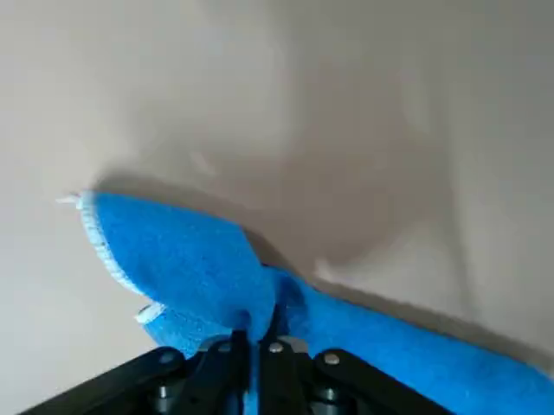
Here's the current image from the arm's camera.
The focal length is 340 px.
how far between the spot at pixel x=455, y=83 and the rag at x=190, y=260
11.6 cm
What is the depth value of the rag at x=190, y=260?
13.2 cm
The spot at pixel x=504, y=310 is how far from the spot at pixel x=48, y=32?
22.2 cm
